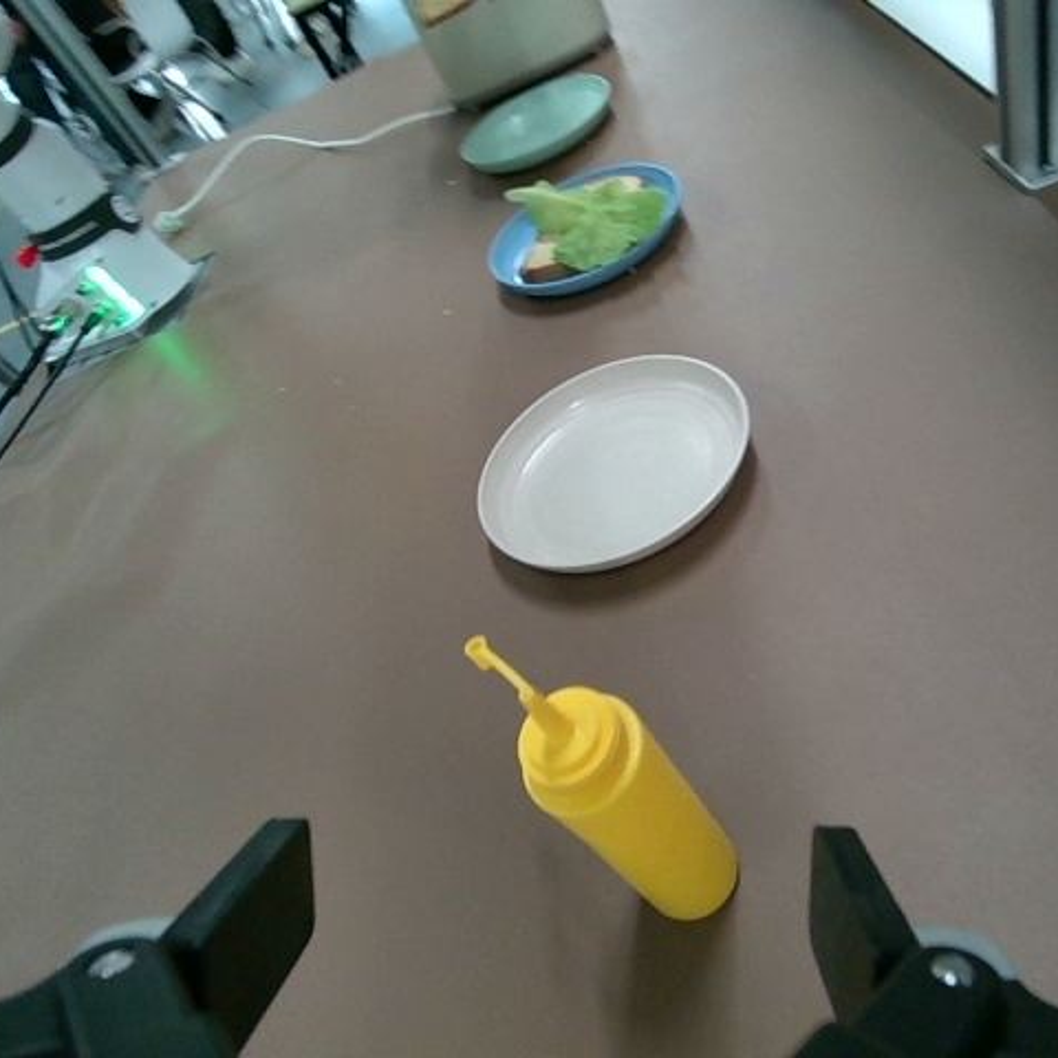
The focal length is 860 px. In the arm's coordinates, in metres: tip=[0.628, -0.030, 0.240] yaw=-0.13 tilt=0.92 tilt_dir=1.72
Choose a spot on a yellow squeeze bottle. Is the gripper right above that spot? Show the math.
Yellow squeeze bottle: pixel (624, 801)
Where the gripper would land: below the picture
Offset right in the picture ≈ -0.033 m
Offset up in the picture ≈ 0.070 m
Picture right, in the arm's axes = (cos(yaw), sin(yaw)) = (cos(-0.13), sin(-0.13)) = (0.992, -0.130)
Picture up, in the arm's axes = (-sin(yaw), cos(yaw)) = (0.130, 0.992)
Move = offset right · picture right + offset up · picture up = -0.033 · (0.992, -0.130) + 0.070 · (0.130, 0.992) = (-0.024, 0.074) m
Target = tip + move = (0.628, -0.030) + (-0.024, 0.074) = (0.604, 0.044) m
Distance to move = √((-0.024)² + 0.074²) = 0.078 m
Lined up (within 0.02 m)? 0.078 ≥ 0.02, so no
